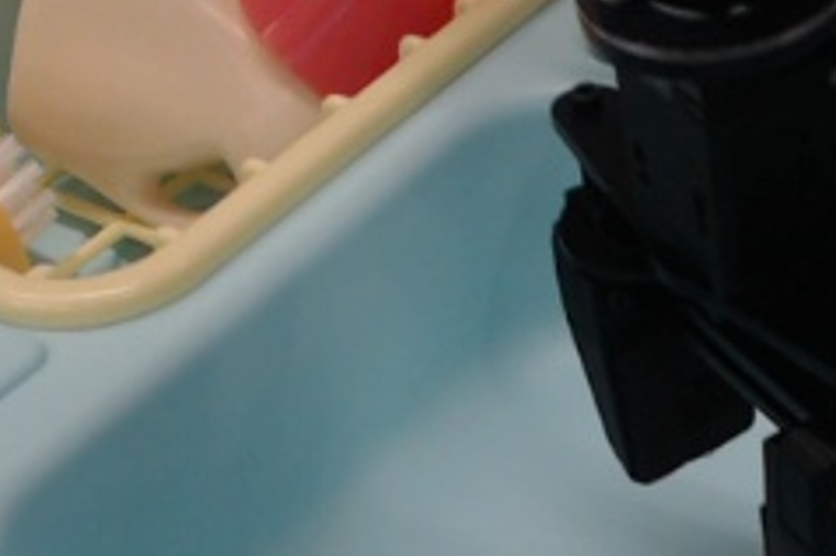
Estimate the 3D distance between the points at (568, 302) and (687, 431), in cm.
3.6
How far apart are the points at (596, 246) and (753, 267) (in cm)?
4.8
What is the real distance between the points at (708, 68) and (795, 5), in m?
0.015
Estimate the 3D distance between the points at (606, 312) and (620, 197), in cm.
2.8
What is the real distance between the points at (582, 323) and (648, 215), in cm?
4.3
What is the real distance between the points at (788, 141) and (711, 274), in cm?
2.4
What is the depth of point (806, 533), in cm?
32.2
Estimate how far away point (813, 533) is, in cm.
32.0
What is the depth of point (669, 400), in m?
0.381
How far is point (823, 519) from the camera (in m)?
0.318
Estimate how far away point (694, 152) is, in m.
0.303
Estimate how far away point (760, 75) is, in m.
0.295
